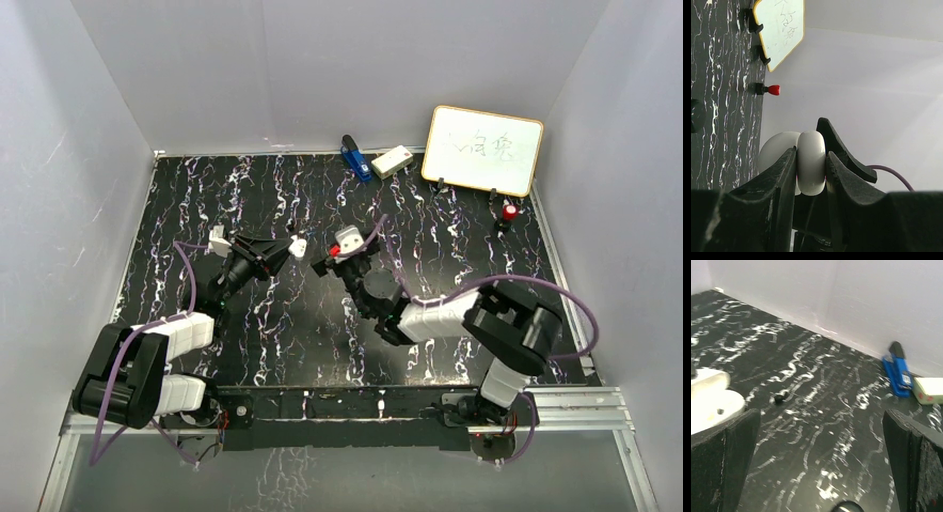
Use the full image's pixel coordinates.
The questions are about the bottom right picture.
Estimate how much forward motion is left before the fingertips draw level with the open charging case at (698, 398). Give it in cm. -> about 0.7 cm
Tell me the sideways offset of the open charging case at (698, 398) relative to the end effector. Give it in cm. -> 8.4 cm left
